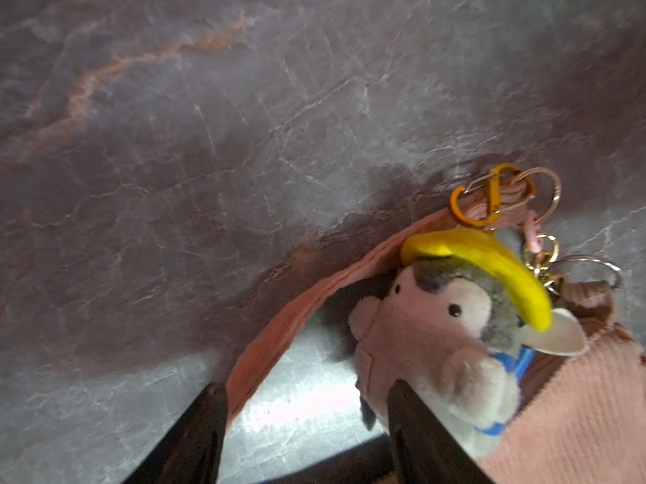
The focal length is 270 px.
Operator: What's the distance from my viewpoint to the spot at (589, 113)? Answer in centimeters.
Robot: 17.7 centimeters from the camera.
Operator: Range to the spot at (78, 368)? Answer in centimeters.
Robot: It's about 11.0 centimeters away.
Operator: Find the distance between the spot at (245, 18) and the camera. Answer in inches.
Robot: It's about 4.8 inches away.
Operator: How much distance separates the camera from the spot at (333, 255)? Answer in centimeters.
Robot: 13.7 centimeters from the camera.
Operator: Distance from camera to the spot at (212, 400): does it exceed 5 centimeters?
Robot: yes
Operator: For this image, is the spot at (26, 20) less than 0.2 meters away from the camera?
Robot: yes
